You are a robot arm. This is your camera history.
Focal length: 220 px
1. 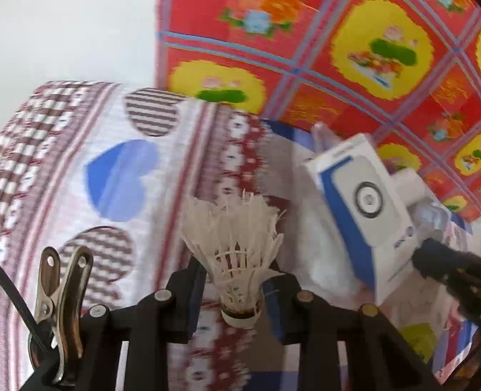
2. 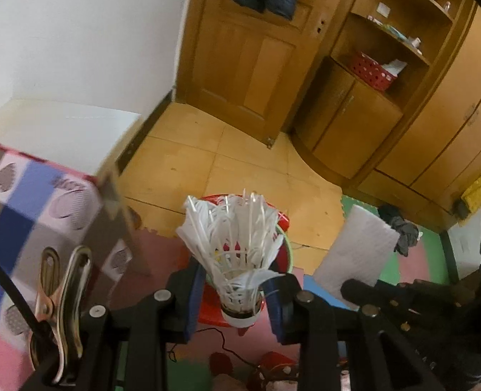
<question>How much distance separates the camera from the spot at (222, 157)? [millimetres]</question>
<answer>approx. 1395 millimetres</answer>
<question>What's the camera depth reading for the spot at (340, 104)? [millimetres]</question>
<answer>approx. 1156 millimetres</answer>
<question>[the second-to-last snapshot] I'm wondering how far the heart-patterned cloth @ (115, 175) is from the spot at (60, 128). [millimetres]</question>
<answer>approx. 103 millimetres</answer>
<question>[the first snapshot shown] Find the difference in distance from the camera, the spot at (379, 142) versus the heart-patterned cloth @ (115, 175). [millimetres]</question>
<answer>approx. 90 millimetres</answer>
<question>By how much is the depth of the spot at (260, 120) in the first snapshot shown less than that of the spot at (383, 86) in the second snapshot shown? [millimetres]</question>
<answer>736 millimetres</answer>
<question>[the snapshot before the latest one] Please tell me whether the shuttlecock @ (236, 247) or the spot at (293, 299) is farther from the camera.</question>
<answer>the shuttlecock @ (236, 247)</answer>
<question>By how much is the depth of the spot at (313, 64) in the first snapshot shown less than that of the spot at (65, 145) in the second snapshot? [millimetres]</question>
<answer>51 millimetres</answer>
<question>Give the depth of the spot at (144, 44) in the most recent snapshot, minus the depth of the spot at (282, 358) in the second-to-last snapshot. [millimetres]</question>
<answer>697 millimetres</answer>
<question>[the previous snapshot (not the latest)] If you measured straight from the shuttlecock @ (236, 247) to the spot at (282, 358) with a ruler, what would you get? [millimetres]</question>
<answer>approx. 118 millimetres</answer>
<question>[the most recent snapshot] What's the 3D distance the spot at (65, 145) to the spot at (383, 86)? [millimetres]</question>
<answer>approx. 1457 millimetres</answer>
